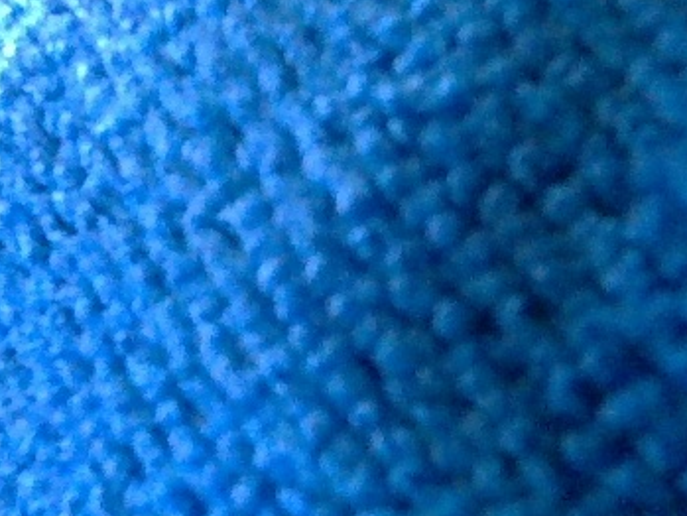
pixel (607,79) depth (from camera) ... 5.1 centimetres
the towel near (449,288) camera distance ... 5.2 centimetres
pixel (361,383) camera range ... 5.3 centimetres
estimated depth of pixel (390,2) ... 5.6 centimetres
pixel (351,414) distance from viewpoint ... 5.3 centimetres
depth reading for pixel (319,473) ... 5.3 centimetres
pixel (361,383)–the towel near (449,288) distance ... 0.9 centimetres
